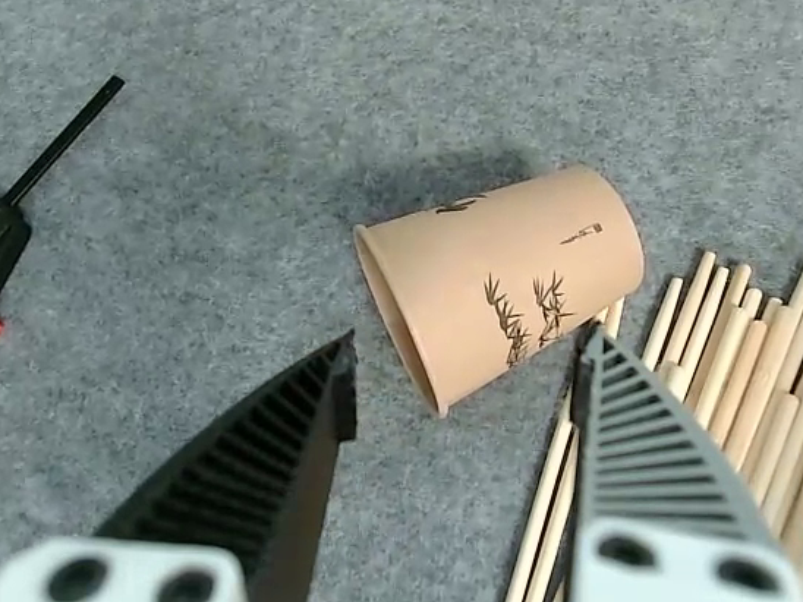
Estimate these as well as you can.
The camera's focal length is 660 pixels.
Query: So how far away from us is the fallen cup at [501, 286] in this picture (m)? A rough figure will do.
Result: 0.21
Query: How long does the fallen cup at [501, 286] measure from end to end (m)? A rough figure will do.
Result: 0.10
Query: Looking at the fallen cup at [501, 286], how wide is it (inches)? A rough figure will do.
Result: 2
